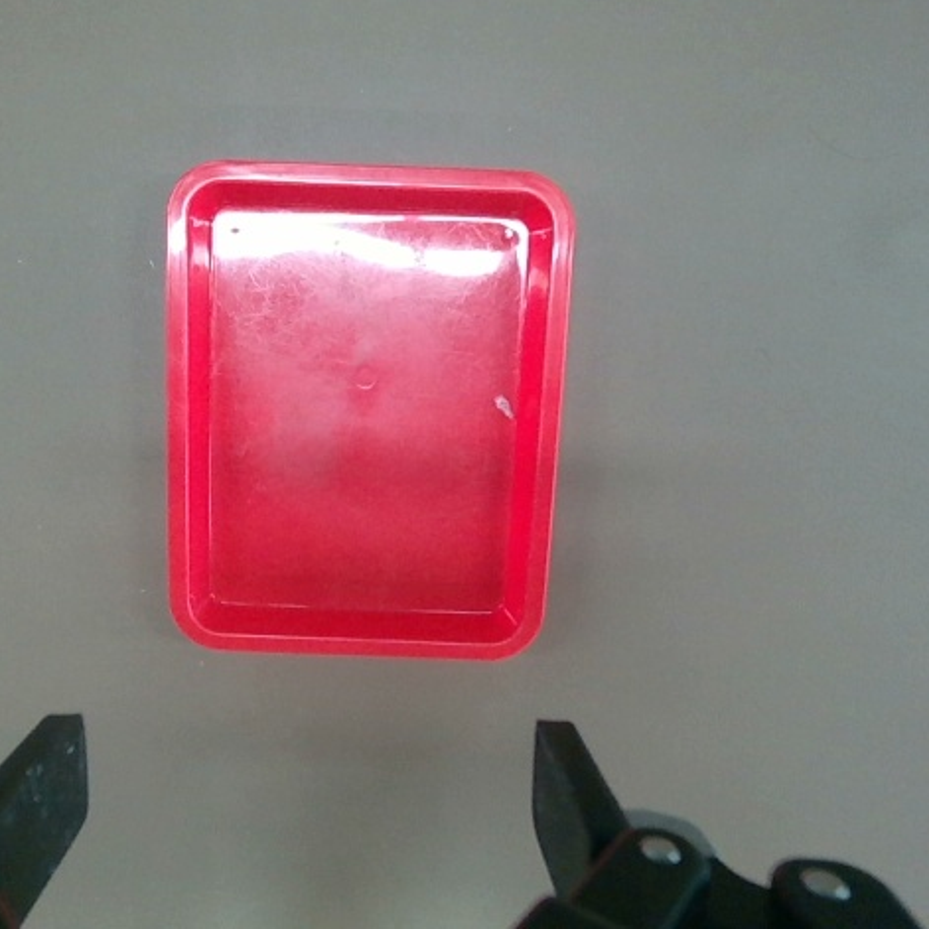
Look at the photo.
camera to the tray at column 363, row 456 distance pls I'd estimate 55 centimetres.
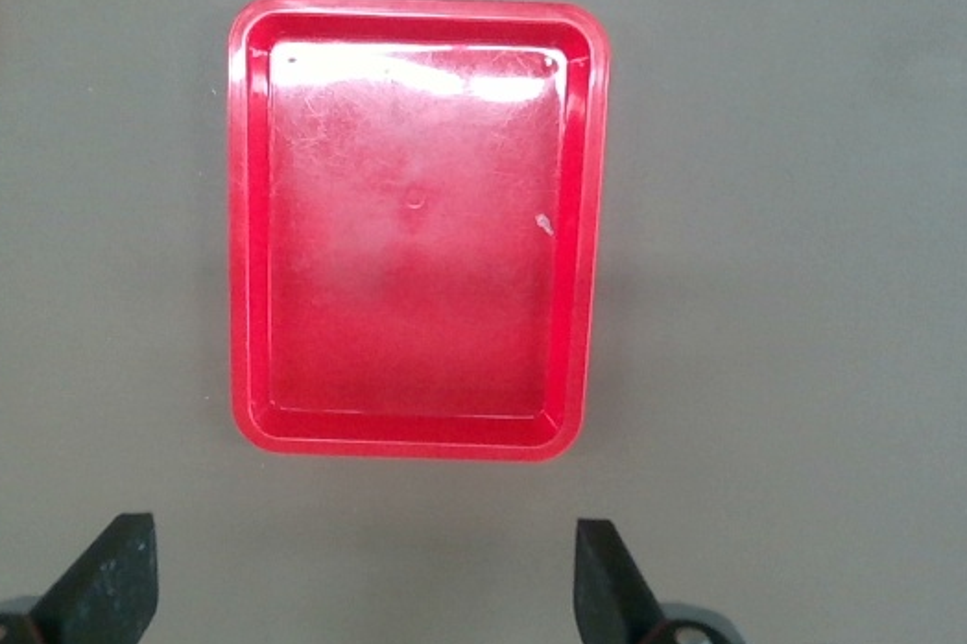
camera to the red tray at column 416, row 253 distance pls I'd estimate 54 centimetres.
